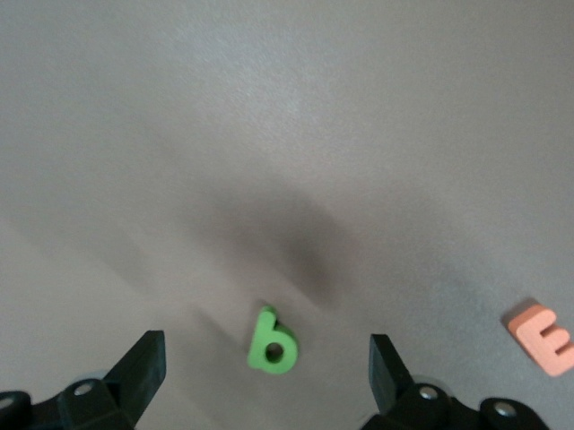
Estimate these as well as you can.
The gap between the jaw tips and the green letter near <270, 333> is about 1.6 cm.
